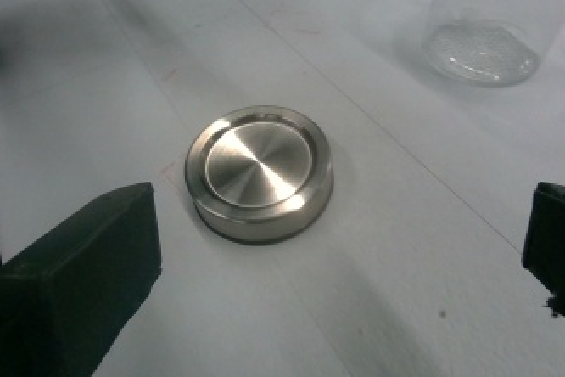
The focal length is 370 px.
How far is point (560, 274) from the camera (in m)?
0.08
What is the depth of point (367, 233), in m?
0.17
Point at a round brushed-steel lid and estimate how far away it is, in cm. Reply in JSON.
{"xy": [258, 165], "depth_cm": 17.8}
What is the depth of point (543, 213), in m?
0.08
